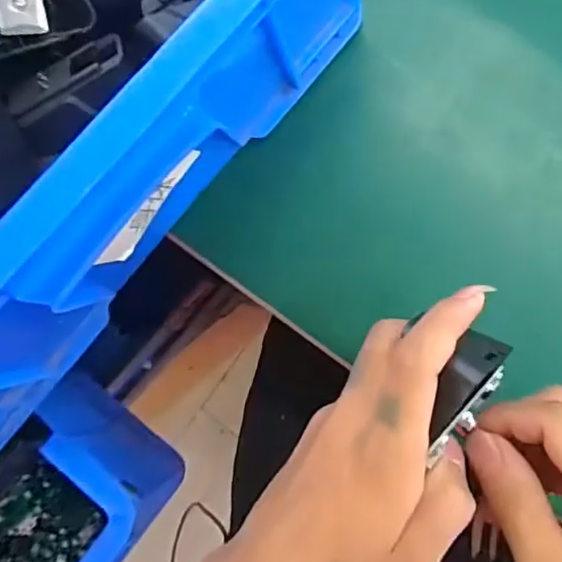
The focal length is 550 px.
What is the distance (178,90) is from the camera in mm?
237

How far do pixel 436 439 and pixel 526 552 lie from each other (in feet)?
0.18

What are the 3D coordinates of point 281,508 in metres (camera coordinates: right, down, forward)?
(0.004, 0.086, 0.236)

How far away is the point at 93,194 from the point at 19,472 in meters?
0.42

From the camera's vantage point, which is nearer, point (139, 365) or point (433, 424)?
point (433, 424)

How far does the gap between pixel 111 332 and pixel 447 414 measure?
0.54m

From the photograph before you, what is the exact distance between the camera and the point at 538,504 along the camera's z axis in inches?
8.73

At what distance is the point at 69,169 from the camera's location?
0.23m

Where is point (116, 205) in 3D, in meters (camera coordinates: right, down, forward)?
(-0.070, -0.036, 0.259)

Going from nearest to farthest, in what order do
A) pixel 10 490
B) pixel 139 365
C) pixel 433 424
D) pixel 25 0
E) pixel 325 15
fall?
pixel 433 424 < pixel 25 0 < pixel 325 15 < pixel 10 490 < pixel 139 365

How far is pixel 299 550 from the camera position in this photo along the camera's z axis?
0.737 ft

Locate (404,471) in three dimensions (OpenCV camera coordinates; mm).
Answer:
(48, 68, 211)

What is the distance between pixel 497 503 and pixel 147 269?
54.7 centimetres

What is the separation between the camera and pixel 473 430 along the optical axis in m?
0.24

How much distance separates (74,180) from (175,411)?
2.676 feet

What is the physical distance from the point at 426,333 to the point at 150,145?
142 millimetres

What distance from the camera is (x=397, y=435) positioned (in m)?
0.21

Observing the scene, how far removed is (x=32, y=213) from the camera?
0.774ft

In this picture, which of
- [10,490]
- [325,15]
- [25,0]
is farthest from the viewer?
[10,490]

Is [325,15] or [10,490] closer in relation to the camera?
[325,15]

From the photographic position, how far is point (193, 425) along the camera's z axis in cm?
104.7

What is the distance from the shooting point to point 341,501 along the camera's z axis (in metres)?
0.22
